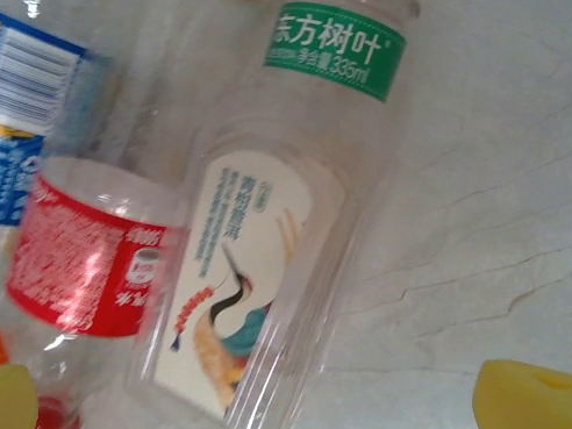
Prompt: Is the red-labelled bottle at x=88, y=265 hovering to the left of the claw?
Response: yes

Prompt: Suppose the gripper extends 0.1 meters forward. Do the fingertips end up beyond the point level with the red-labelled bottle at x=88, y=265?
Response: yes

